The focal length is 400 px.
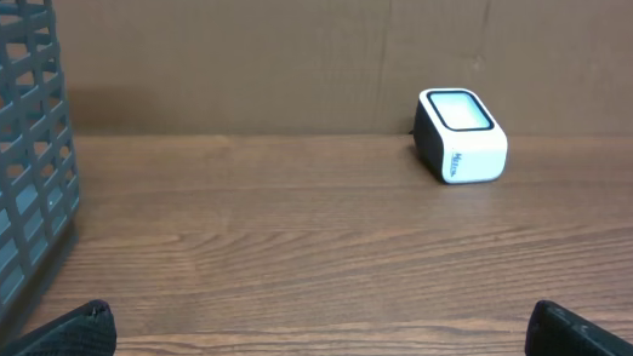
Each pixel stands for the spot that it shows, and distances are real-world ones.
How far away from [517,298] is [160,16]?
541mm

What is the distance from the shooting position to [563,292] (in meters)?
0.342

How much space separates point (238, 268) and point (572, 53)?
596 mm

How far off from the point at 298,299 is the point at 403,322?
0.085 meters

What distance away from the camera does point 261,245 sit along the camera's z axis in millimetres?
384

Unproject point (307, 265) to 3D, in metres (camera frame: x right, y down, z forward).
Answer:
(-0.008, 0.080, 0.360)

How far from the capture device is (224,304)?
315 mm

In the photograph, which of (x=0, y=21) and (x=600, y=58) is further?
(x=600, y=58)

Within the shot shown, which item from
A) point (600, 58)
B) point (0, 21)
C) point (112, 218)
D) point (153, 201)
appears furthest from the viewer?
point (600, 58)

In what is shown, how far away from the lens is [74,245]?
0.370 m

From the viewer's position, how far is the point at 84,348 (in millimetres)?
83

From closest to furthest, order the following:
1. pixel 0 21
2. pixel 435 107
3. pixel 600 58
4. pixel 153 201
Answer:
pixel 0 21
pixel 153 201
pixel 435 107
pixel 600 58

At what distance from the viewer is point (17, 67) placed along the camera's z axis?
254 millimetres

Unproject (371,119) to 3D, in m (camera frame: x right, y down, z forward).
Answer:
(0.088, -0.094, 0.631)

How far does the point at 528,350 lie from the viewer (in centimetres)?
8.7

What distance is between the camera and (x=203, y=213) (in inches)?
16.74

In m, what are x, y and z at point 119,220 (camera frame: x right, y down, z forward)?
(-0.206, 0.045, 0.408)

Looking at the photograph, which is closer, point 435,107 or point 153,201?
point 153,201

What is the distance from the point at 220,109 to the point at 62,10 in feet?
0.791

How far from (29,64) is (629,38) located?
767 millimetres

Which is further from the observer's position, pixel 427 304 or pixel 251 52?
pixel 251 52

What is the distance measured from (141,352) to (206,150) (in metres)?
0.333

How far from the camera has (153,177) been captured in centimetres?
49.0
